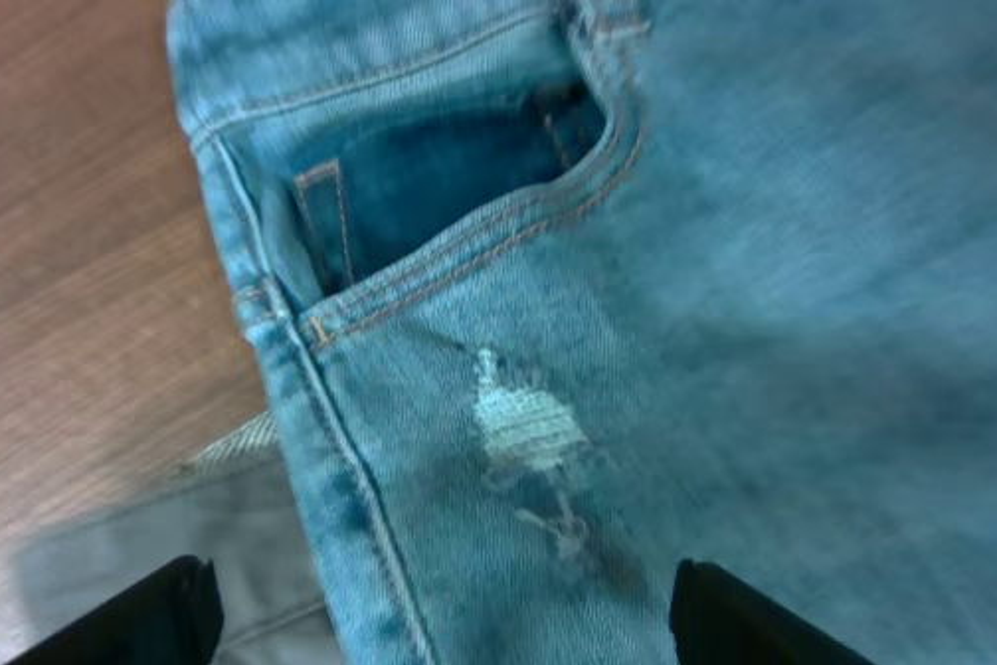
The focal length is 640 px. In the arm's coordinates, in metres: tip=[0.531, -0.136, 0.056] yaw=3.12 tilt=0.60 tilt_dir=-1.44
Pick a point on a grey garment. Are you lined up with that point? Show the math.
Grey garment: pixel (220, 517)
Spot straight below the gripper: (459, 561)
Error right in the picture ≈ -0.054 m
Error up in the picture ≈ 0.006 m
Picture right, in the arm's axes = (cos(yaw), sin(yaw)) = (cos(3.12), sin(3.12)) = (-1.000, 0.022)
Picture up, in the arm's axes = (-sin(yaw), cos(yaw)) = (-0.022, -1.000)
Move = error right × picture right + error up × picture up = -0.054 × (-1.000, 0.022) + 0.006 × (-0.022, -1.000) = (0.054, -0.007) m
Goal = tip + move = (0.531, -0.136) + (0.054, -0.007) = (0.585, -0.143) m
Distance to move = √(0.054² + (-0.007)²) = 0.054 m
Lined up (within 0.02 m)? 0.054 ≥ 0.02, so no
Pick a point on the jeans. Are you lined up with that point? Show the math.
Jeans: pixel (651, 246)
Spot straight below the gripper: (459, 561)
Error right in the picture ≈ 0.038 m
Error up in the picture ≈ 0.061 m
Picture right, in the arm's axes = (cos(yaw), sin(yaw)) = (cos(3.12), sin(3.12)) = (-1.000, 0.022)
Picture up, in the arm's axes = (-sin(yaw), cos(yaw)) = (-0.022, -1.000)
Move = error right × picture right + error up × picture up = 0.038 × (-1.000, 0.022) + 0.061 × (-0.022, -1.000) = (-0.039, -0.060) m
Goal = tip + move = (0.531, -0.136) + (-0.039, -0.060) = (0.492, -0.196) m
Distance to move = √((-0.039)² + (-0.060)²) = 0.072 m
Lined up (within 0.02 m)? 0.072 ≥ 0.02, so no
